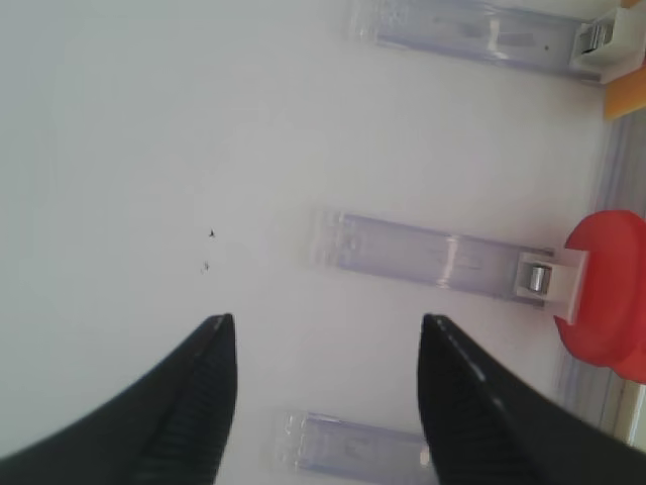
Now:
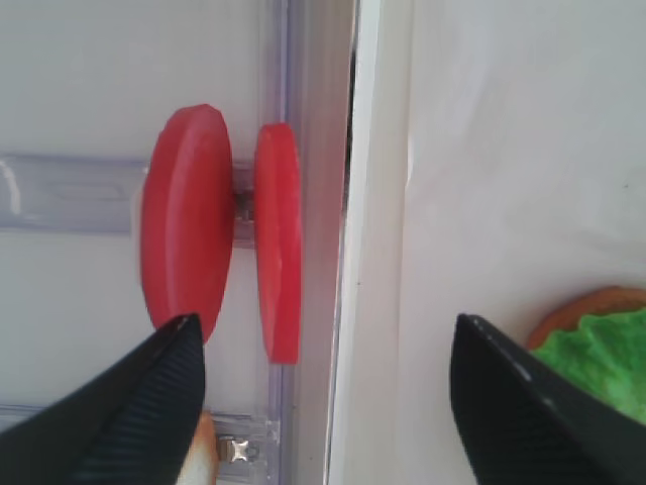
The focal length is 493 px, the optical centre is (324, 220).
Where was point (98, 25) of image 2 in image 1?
[490, 151]
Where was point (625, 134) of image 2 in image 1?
out of view
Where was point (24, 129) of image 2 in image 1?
[421, 209]
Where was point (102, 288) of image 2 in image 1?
hidden
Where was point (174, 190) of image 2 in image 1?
out of view
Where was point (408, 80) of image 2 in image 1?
out of view
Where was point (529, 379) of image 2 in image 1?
on the gripper
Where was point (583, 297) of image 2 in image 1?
out of view
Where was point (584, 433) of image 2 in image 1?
on the gripper
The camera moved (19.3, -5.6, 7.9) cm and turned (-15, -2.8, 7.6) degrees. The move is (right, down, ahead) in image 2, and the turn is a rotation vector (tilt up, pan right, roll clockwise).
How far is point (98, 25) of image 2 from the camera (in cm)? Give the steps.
Match in image 1: (490, 151)
Lens distortion: small
Without the rotation = (490, 151) rotated by (15, 2.8, -7.6) degrees = (512, -18)
Shift in x = 512 − 98 = 414 px
Pixels from centre = 512 − 324 = 188 px
Depth = (focal length × move right − pixels from centre × move ahead) / shift = (493 × 19.3 − 188 × 7.9) / 414 = (9514.9 − 1485.2) / 414 = 8029.7 / 414 = 19.4 cm
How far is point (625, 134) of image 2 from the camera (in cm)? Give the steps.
Match in image 1: out of view, so can't triangulate
Estimated depth ≈ 20.0 cm
